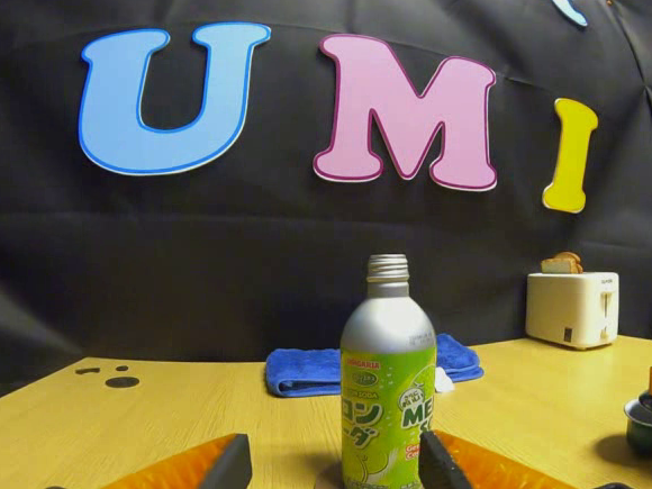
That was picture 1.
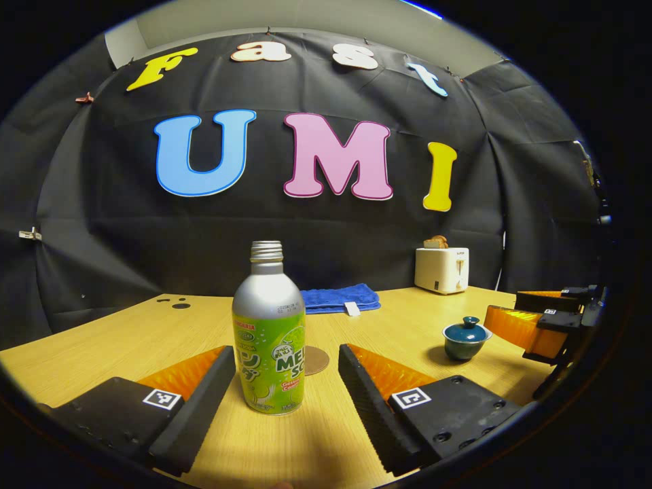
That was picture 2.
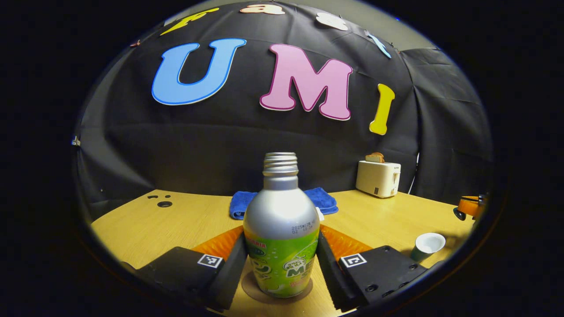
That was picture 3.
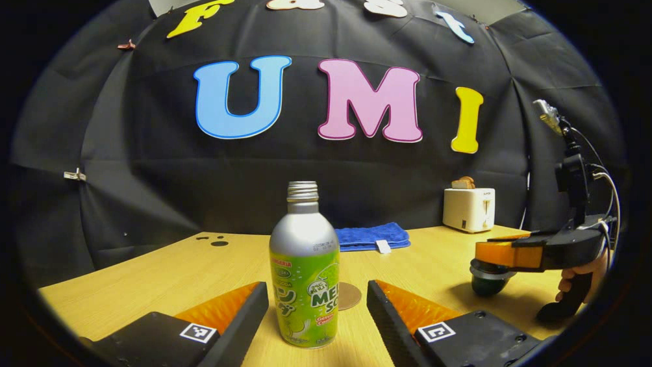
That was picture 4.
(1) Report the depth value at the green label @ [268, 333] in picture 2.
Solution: Close to 0.148 m.
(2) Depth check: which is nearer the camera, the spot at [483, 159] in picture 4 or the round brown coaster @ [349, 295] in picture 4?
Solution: The round brown coaster @ [349, 295] in picture 4 is nearer.
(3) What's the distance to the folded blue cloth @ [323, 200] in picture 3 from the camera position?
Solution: Its depth is about 0.448 m.
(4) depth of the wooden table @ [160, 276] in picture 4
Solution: Close to 0.281 m.
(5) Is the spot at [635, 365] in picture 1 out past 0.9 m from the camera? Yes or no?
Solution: no
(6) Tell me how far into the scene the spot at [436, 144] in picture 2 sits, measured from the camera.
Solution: 0.694 m, roughly.
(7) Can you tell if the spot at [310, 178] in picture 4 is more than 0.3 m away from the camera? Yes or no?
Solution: yes
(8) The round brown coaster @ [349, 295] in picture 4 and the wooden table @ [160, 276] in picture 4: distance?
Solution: Estimated: 0.370 m.
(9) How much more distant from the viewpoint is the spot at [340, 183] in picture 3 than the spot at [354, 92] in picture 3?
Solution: Just about 0.130 m.
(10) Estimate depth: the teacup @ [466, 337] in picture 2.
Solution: Its depth is about 0.235 m.
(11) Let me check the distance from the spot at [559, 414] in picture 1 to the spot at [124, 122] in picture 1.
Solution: It comes to 0.750 m.
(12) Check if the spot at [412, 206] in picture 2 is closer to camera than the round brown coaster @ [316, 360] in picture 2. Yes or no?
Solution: no
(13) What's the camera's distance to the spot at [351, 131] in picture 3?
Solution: The camera is 0.524 m from the spot at [351, 131] in picture 3.
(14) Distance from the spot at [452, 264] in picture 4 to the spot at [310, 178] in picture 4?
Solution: Around 0.471 m, point to point.
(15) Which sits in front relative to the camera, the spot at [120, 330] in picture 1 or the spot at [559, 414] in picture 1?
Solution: Looks like the spot at [559, 414] in picture 1.
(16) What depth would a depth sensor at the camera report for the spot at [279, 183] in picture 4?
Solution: 0.621 m, roughly.
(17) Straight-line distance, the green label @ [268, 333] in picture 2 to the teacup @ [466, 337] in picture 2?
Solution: That's roughly 0.271 m.
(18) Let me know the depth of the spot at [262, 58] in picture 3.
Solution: 0.342 m, roughly.
